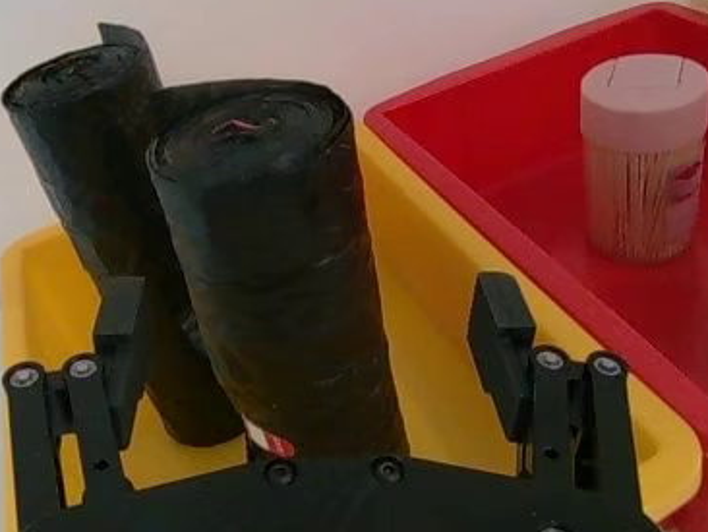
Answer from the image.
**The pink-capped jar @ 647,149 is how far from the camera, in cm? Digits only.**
29.2

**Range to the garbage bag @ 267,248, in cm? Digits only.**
15.8

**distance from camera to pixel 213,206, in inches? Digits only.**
6.0

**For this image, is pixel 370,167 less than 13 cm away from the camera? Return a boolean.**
false

